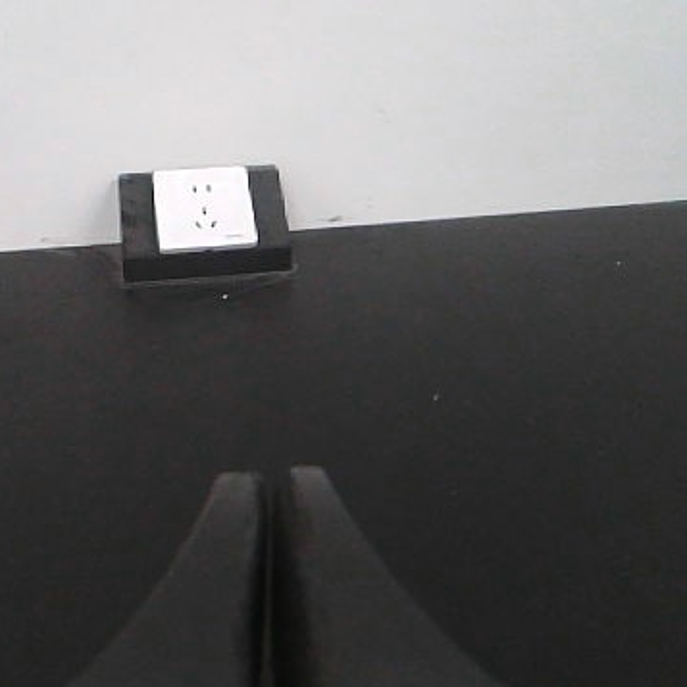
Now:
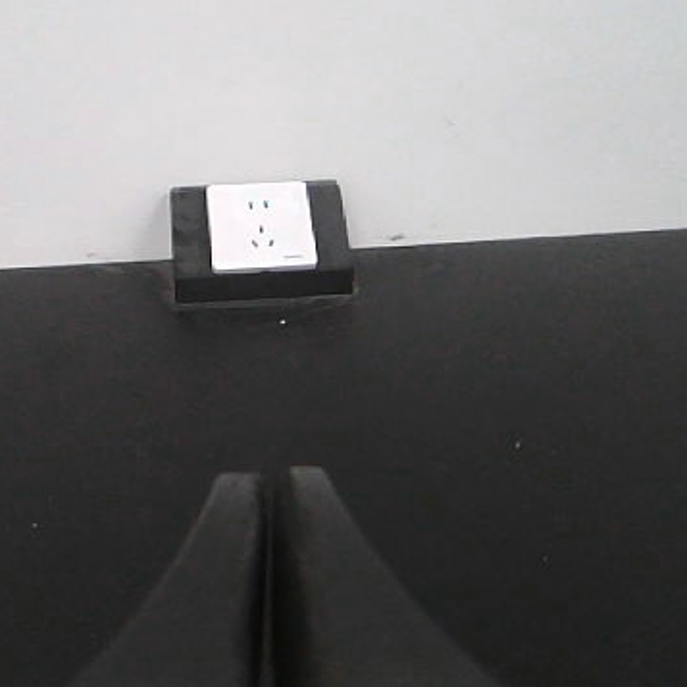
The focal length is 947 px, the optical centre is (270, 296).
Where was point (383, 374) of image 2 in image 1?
[318, 341]
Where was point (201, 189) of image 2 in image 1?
[147, 175]
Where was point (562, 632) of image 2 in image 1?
[469, 554]
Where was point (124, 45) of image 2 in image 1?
[69, 39]
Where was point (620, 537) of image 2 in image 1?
[525, 475]
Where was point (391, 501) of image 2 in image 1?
[321, 450]
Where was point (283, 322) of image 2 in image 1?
[225, 297]
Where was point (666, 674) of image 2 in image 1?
[558, 586]
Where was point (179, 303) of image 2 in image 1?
[128, 282]
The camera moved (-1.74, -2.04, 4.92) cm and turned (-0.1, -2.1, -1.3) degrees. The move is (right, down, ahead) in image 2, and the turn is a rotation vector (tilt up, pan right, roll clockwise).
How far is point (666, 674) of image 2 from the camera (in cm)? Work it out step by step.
In image 1: (558, 586)
Lens distortion: small
With the camera's turn undone = (558, 586) rotated by (0.1, 2.1, 1.3) degrees = (589, 595)
Disparity in y = 595 - 674 = -79 px
Pixels from centre = 595 - 296 = 299 px
Depth = (focal length * move down - pixels from centre * move ahead) / disparity = (947 * (-2.04) - 299 * 4.92) / (-79) = (-1931.88 - 1471.08) / (-79) = -3402.96 / (-79) = 43.1 cm
